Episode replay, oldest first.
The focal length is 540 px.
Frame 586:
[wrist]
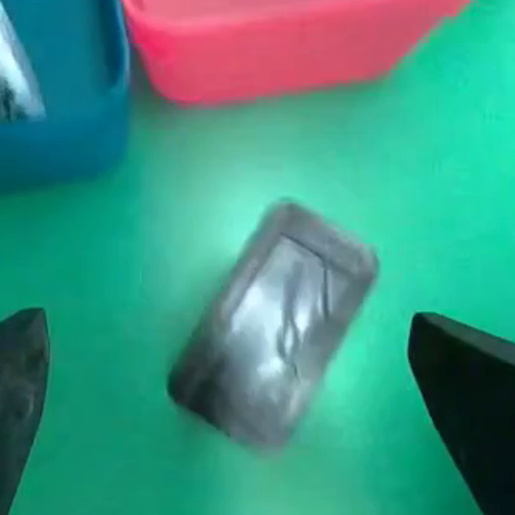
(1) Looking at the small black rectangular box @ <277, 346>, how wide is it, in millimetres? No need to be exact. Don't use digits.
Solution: Thirty-one millimetres
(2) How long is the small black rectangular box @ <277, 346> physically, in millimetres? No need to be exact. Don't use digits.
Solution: Fifty-six millimetres
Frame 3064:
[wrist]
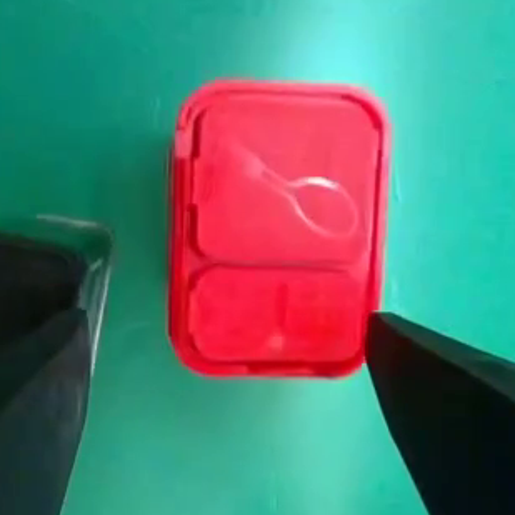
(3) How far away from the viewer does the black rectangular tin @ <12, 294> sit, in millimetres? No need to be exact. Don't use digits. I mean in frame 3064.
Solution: One hundred thirteen millimetres
